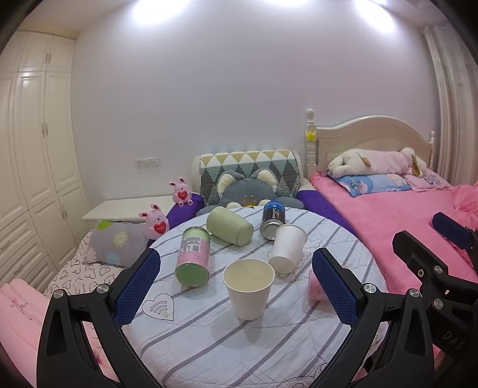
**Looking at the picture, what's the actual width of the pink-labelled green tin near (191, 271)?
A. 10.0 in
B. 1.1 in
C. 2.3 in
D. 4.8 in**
C

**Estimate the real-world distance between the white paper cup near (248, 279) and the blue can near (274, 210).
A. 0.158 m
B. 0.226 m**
B

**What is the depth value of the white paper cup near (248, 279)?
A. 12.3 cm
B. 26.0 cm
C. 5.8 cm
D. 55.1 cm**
B

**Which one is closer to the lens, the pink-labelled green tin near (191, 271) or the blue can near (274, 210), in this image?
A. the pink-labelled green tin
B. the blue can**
A

